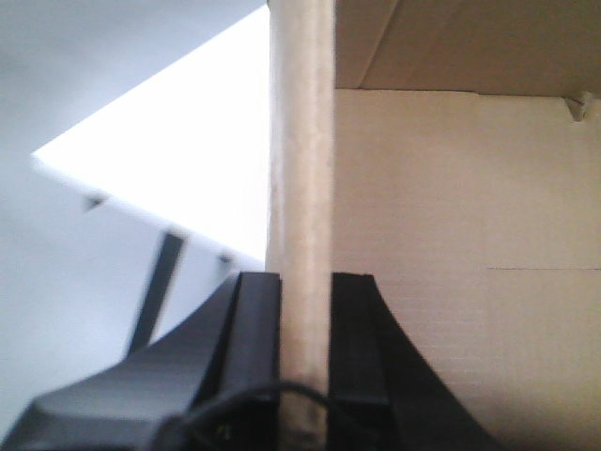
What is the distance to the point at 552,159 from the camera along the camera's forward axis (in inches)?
13.48

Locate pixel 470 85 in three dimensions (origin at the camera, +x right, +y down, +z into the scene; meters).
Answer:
(0.130, -0.085, 0.335)

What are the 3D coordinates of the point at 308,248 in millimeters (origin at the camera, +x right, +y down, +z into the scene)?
(4, 8, 88)

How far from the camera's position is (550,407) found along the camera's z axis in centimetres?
30.0

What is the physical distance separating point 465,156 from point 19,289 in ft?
4.097

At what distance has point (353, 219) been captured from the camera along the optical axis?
1.031 feet

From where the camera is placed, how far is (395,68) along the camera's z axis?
1.004 feet

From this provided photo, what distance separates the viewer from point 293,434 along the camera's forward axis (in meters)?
0.081

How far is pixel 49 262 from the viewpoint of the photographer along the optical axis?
122.9cm

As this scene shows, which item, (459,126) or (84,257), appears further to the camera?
(84,257)

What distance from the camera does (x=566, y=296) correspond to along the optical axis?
32.1 centimetres

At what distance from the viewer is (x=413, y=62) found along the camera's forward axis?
0.300 meters

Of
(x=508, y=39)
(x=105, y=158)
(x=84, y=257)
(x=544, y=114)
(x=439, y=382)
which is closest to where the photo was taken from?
(x=439, y=382)

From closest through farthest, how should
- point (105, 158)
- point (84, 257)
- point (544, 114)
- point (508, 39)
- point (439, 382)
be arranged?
1. point (439, 382)
2. point (508, 39)
3. point (544, 114)
4. point (105, 158)
5. point (84, 257)

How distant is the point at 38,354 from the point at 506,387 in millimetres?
967

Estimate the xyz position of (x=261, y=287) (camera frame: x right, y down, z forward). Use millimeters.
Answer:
(-6, 19, 104)

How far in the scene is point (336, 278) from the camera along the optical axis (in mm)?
110

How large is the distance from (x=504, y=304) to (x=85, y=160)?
561 millimetres

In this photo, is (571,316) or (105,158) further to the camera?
(105,158)

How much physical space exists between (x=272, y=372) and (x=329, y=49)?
0.061 metres

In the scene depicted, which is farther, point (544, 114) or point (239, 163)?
point (239, 163)

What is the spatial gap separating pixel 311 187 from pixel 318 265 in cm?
1.5
